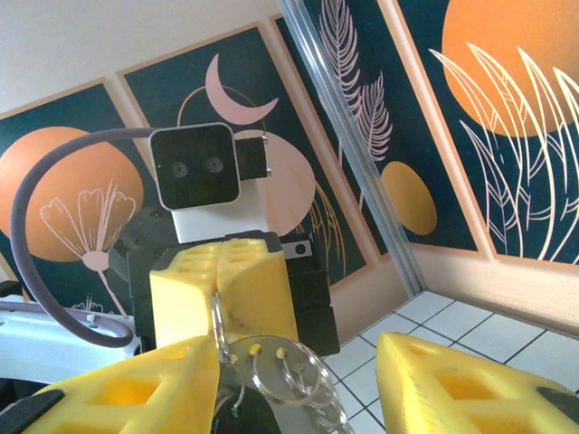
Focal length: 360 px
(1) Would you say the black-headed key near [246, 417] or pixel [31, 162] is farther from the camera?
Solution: Pixel [31, 162]
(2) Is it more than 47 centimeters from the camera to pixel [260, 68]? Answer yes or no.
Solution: Yes
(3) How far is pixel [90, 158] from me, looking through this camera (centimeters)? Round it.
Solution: 70 centimeters
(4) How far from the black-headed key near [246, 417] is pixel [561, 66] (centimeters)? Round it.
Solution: 49 centimeters
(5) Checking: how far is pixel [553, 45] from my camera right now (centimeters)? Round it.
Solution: 40 centimeters
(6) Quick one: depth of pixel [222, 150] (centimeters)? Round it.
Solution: 18 centimeters
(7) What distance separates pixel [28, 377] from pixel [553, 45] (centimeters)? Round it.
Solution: 61 centimeters
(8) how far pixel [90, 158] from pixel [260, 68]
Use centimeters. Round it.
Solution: 41 centimeters
